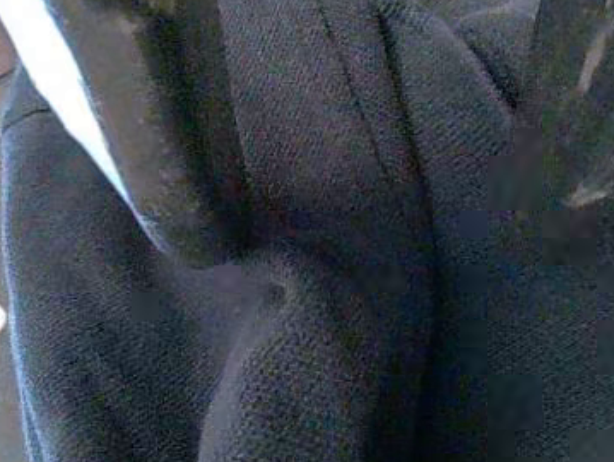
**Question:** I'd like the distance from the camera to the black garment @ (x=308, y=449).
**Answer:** 6.7 cm

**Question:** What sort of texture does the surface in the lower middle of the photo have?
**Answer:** A fine, bumpy woven or knitted texture

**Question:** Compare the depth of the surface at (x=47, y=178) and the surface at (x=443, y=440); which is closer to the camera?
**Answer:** the surface at (x=443, y=440)

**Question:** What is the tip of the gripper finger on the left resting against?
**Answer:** Dark fabric

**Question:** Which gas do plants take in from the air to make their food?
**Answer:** Carbon dioxide

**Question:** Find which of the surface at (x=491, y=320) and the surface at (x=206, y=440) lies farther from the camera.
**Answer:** the surface at (x=491, y=320)

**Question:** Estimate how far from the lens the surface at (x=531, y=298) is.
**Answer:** 9.2 cm

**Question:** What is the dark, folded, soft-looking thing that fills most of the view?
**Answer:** A piece of cloth, possibly a garment

